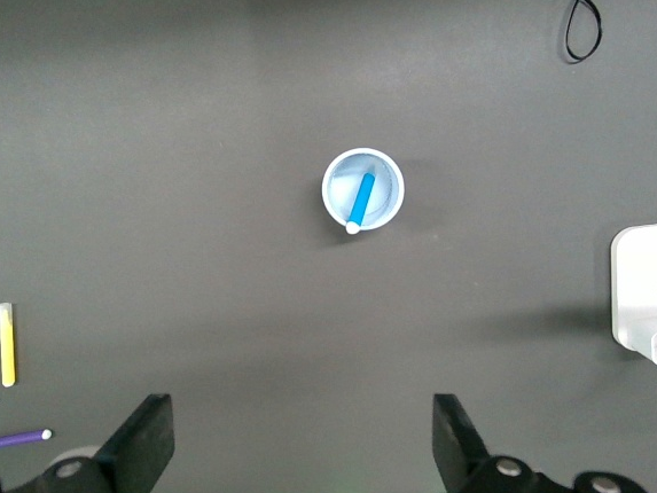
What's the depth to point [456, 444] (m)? 0.118 m.
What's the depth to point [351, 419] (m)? 0.657 m.
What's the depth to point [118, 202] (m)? 0.615 m.
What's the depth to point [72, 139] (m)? 0.602 m.
